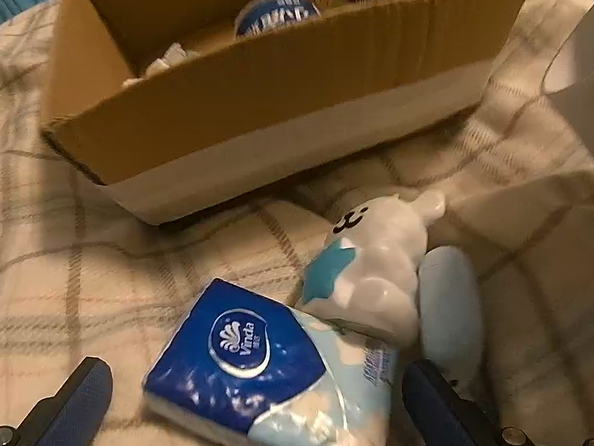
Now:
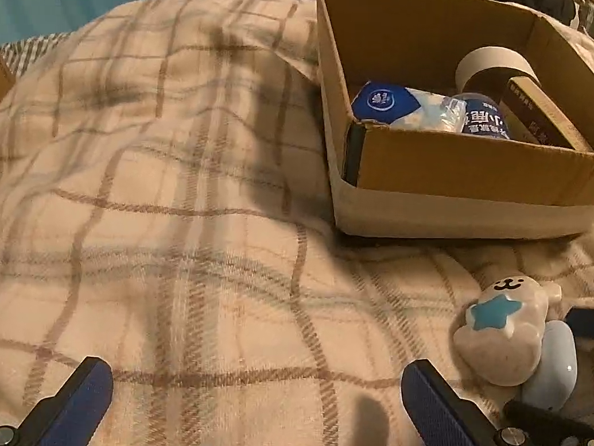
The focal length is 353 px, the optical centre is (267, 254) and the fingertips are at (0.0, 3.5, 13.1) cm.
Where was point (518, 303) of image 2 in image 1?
[352, 251]
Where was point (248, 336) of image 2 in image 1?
[18, 398]
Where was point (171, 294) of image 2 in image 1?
out of view
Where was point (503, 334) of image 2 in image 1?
[336, 303]
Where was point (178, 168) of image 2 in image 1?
out of view
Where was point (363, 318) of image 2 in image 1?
[145, 334]
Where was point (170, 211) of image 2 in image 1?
out of view
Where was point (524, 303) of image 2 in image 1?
[362, 247]
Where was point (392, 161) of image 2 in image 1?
[116, 143]
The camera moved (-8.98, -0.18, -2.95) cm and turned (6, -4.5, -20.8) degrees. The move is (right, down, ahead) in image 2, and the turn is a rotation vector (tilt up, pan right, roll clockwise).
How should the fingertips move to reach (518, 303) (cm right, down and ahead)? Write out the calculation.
In image 1: (352, 251)
Lens distortion: too large to triangulate
Depth by eye ≈ 14.2 cm
Right of the camera ≈ 12.5 cm
Down from the camera ≈ 2.4 cm
Offset = (right, down, depth) − fingertips = (12.5, 2.4, 14.2) − (0.0, 3.5, 13.1) = (12.5, -1.1, 1.1) cm
Between the fingers? no
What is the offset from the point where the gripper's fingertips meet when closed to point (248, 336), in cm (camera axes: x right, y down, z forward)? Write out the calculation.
In image 1: (18, 398)
Lens distortion: too large to triangulate
Depth by eye ≈ 12.3 cm
Right of the camera = (x − centre x) × depth / focal length = (248 − 267) × 12.3 / 353 = -0.7 cm
Down from the camera = (y − centre y) × depth / focal length = (336 − 254) × 12.3 / 353 = 2.9 cm
Offset = (right, down, depth) − fingertips = (-0.7, 2.9, 12.3) − (0.0, 3.5, 13.1) = (-0.7, -0.6, -0.8) cm
Between the fingers? yes
